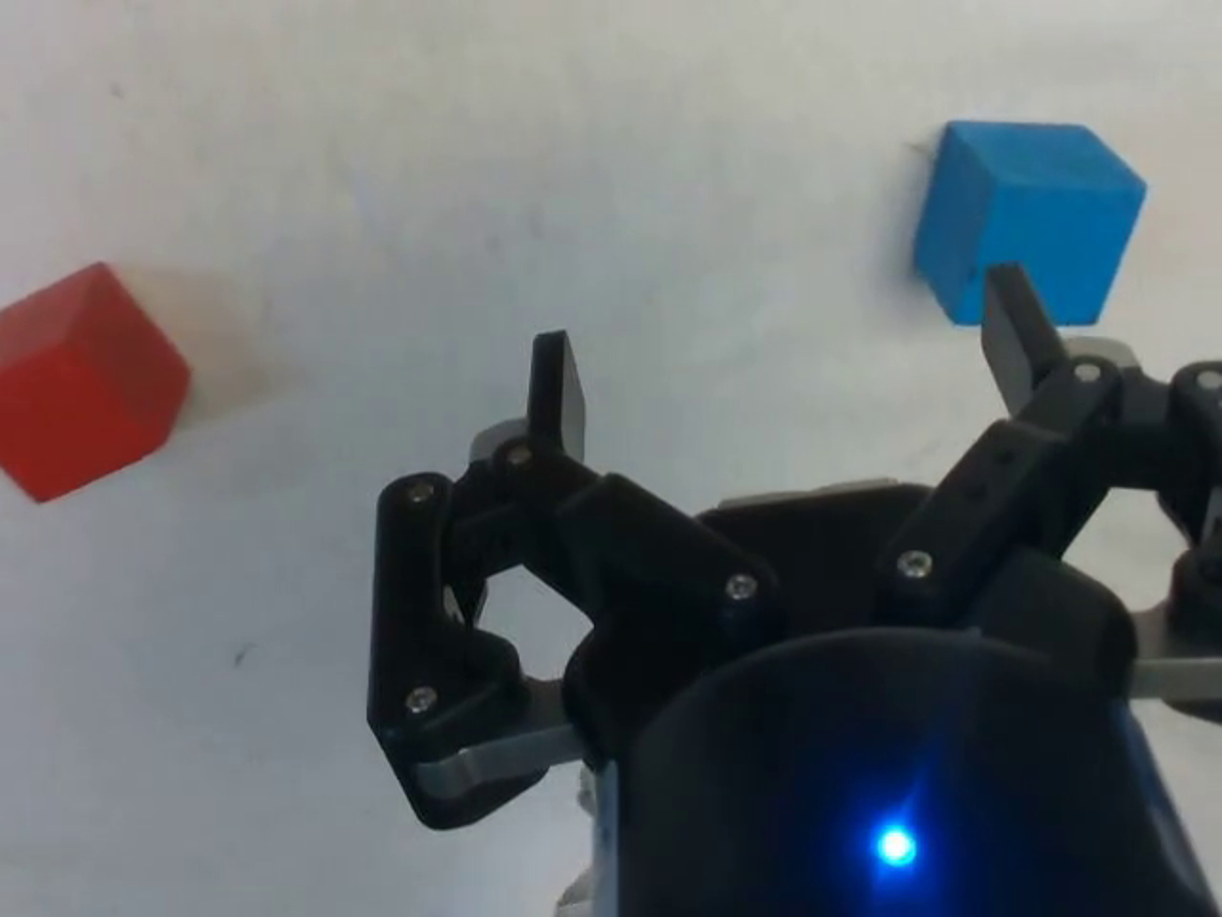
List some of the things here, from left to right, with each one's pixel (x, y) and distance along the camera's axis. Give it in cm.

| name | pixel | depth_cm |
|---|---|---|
| red cube | [90, 386] | 35.8 |
| blue cube | [1056, 201] | 35.2 |

